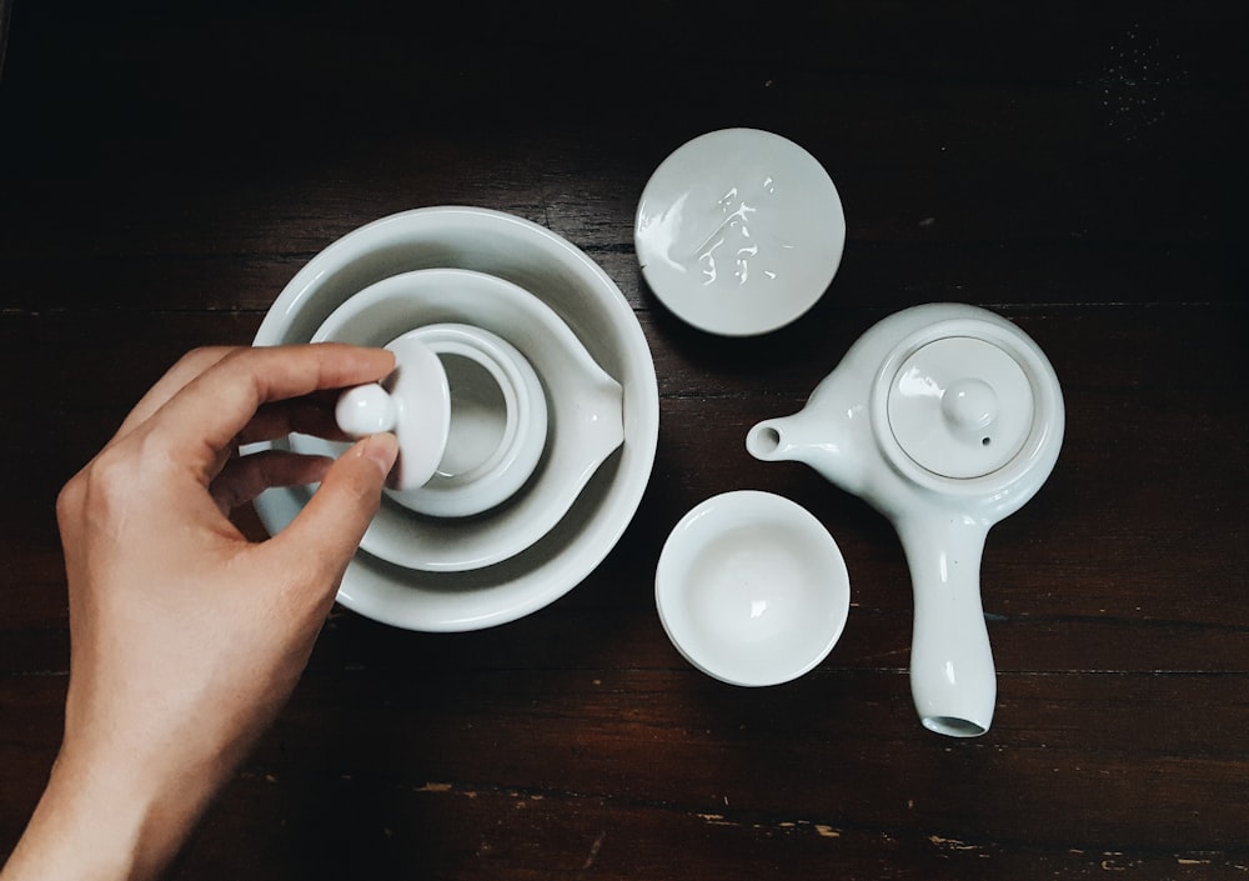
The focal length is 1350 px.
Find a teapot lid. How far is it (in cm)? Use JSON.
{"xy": [404, 411], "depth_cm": 41.9}
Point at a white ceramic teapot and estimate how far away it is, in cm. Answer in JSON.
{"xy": [937, 472], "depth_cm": 44.0}
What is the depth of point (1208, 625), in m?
0.517
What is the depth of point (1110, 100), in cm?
52.8
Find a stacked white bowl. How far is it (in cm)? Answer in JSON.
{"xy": [573, 386], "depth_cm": 47.9}
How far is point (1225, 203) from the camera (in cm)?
52.5
